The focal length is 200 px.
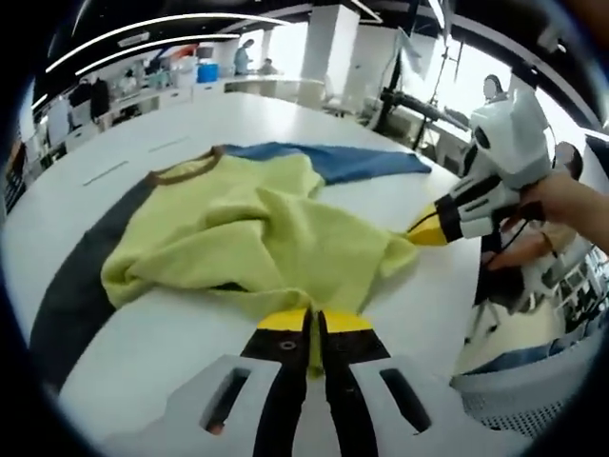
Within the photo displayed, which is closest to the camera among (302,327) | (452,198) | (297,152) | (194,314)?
(302,327)

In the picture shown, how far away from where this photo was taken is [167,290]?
13.3 cm

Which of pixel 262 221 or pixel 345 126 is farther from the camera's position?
pixel 345 126

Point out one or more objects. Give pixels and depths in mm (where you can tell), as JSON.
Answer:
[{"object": "dark grey sleeve", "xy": [90, 276]}, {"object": "brown collar", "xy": [186, 169], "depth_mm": 252}, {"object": "white mesh chair", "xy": [519, 400]}, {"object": "yellow garment", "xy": [257, 233], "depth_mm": 149}, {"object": "blue sleeve", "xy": [333, 160], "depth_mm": 332}, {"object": "white table", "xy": [143, 352]}]

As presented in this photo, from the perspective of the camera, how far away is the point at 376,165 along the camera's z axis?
0.347 m

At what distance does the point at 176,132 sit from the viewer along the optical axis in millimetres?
370

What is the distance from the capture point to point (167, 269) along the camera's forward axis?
130mm

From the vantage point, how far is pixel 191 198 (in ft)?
0.701

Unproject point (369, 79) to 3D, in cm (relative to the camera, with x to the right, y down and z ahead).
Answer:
(120.0, -305.4, 332.5)

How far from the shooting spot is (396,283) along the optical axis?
17.3 centimetres

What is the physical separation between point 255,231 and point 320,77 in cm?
409.0

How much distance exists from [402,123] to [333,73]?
2.047 meters

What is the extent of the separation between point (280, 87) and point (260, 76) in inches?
21.83

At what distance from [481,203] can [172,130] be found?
0.605 metres

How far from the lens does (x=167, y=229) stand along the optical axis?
173 millimetres

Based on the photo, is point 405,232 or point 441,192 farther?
point 441,192

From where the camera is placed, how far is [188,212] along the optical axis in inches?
7.68

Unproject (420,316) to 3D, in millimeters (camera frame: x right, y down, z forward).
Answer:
(96, 82, 148)
